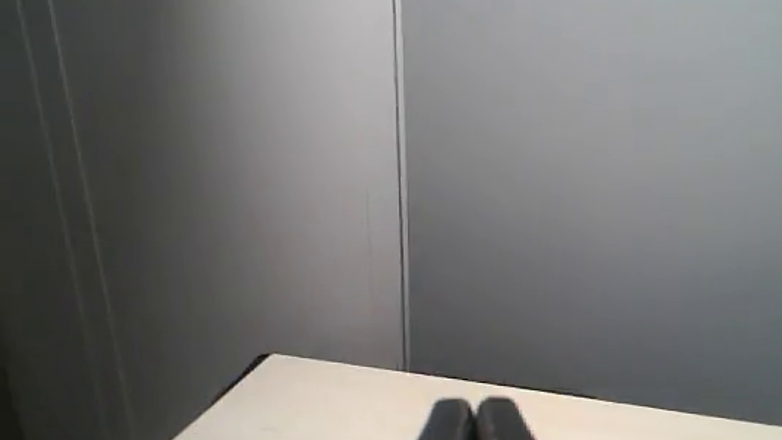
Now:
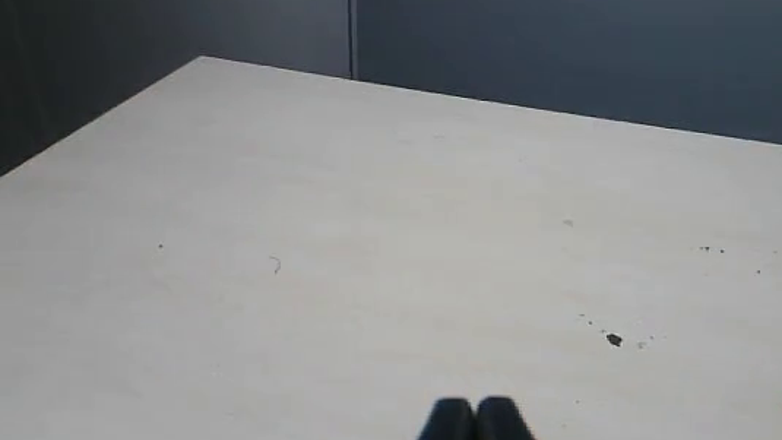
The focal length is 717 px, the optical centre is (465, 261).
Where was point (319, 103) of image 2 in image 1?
[372, 399]
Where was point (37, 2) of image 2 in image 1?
[125, 287]
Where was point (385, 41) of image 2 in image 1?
[430, 315]
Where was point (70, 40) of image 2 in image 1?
[151, 318]
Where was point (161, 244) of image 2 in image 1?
out of view
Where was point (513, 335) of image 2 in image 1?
out of view
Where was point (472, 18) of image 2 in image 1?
[509, 295]
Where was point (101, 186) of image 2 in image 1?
out of view
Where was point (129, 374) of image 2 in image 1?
out of view
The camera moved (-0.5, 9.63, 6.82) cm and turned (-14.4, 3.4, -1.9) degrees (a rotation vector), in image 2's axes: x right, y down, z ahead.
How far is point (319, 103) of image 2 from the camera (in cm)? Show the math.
Same point in image 1: (372, 399)
Lens distortion: small
With the camera's turn undone = (372, 399) rotated by (14.4, -3.4, 1.9) degrees = (328, 214)
Shift in y = 214 − 103 = 111 px
Pixels from centre = 214 − 261 = -47 px
Depth = (focal length × move down − pixels from centre × move ahead) / shift = (717 × 9.63 − (-47) × 6.82) / 111 = (6904.71 − (-320.54)) / 111 = 7225.25 / 111 = 65.1 cm
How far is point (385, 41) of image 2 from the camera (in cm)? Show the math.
Same point in image 1: (430, 315)
Lens distortion: small
With the camera's turn undone = (430, 315) rotated by (14.4, -3.4, 1.9) degrees = (387, 131)
Shift in y = 131 − 41 = 90 px
Pixels from centre = 131 − 261 = -130 px
Depth = (focal length × move down − pixels from centre × move ahead) / shift = (717 × 9.63 − (-130) × 6.82) / 90 = (6904.71 − (-886.6)) / 90 = 7791.31 / 90 = 86.6 cm
